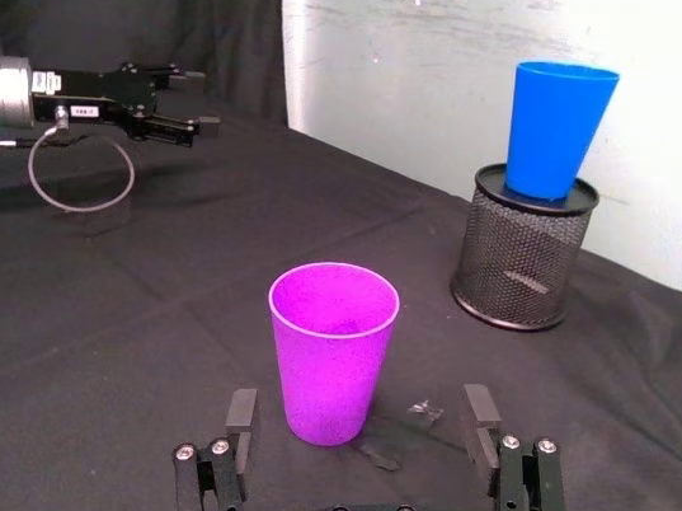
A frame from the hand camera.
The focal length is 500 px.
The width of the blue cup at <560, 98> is five centimetres.
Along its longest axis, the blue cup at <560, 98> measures nine centimetres.
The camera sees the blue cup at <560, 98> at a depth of thirty centimetres.
